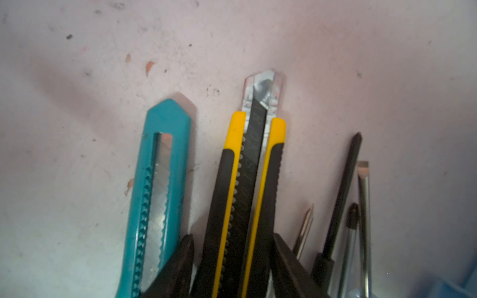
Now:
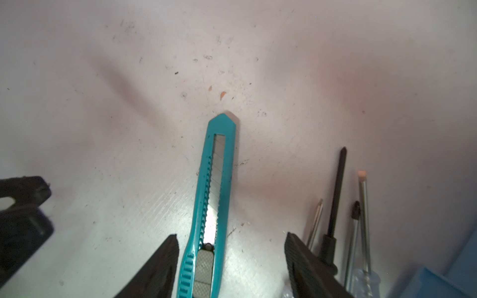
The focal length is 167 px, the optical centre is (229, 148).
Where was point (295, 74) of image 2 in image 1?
[257, 24]
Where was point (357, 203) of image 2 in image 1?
[354, 205]
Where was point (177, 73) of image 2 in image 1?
[70, 37]
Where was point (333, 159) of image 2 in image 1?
[319, 148]
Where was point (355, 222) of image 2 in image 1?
[352, 232]
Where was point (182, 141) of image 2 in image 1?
[95, 146]
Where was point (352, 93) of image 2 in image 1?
[343, 48]
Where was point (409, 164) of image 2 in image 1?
[421, 145]
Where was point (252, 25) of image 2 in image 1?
out of view
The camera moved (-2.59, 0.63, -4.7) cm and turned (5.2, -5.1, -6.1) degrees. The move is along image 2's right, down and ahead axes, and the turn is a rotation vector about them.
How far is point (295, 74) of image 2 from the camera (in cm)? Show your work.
Same point in image 1: (257, 24)
Lens distortion: small, but non-square pixels can throw off triangulation
Depth by eye ≈ 14.2 cm
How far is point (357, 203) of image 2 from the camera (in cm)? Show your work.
Same point in image 1: (354, 205)
Lens distortion: small
With the camera's turn undone = (354, 205) rotated by (-5.2, 5.1, 6.1) degrees = (376, 243)
Shift in y = 243 - 203 = 40 px
Pixels from centre = 243 - 148 = 95 px
Depth = (focal length · move down - pixels from centre · move ahead) / shift = (167 · 0.63 - 95 · (-4.7)) / 40 = (105.21 - (-446.5)) / 40 = 551.71 / 40 = 13.8 cm
